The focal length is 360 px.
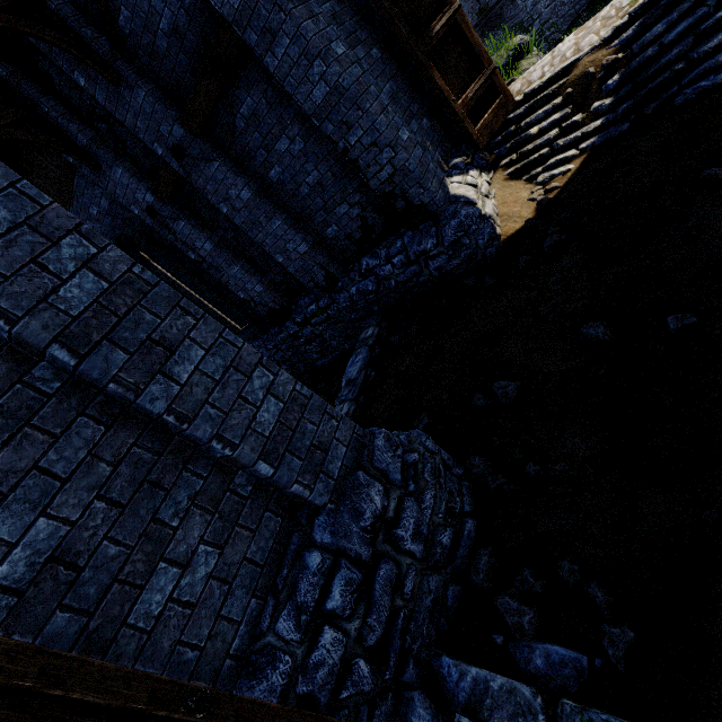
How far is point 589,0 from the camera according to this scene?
24047mm

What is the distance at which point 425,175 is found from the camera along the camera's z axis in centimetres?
600

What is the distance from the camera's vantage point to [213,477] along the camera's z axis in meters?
2.78

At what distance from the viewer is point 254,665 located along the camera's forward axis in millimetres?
2516

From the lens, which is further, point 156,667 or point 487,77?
point 487,77

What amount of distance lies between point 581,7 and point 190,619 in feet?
123

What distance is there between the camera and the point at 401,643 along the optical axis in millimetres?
2717

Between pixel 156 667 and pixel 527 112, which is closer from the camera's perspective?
pixel 156 667

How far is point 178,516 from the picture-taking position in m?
2.55

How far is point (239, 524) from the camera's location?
2811mm

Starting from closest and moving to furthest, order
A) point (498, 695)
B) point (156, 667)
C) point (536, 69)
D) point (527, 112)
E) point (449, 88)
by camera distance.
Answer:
point (156, 667) → point (498, 695) → point (449, 88) → point (527, 112) → point (536, 69)

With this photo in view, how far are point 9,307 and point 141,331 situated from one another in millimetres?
654

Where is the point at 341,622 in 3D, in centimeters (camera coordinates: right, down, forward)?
(-15, 192, 265)

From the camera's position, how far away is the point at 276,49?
5.13 meters

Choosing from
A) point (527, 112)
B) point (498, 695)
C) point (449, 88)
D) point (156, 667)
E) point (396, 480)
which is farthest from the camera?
point (527, 112)

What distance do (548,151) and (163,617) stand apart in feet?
28.2

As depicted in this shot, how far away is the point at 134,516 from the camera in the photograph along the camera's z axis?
94.0 inches

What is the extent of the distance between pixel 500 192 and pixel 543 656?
713 cm

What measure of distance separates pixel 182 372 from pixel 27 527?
118 centimetres

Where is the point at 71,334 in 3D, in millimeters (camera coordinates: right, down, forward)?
(-1761, -161, 2197)

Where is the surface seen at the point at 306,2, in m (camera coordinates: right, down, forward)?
(-0.76, -4.99, 5.03)

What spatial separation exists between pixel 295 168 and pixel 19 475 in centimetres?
636

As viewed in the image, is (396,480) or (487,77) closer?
(396,480)
